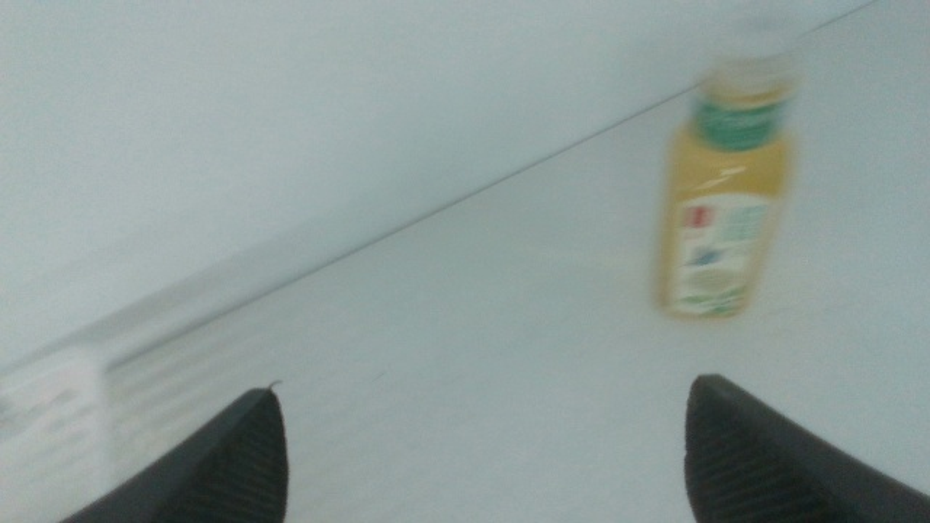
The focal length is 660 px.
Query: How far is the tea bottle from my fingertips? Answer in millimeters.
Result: 270
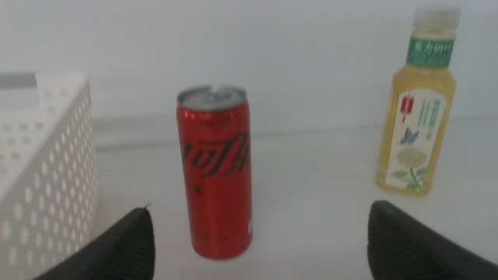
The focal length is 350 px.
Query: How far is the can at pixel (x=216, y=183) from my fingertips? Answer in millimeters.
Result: 149
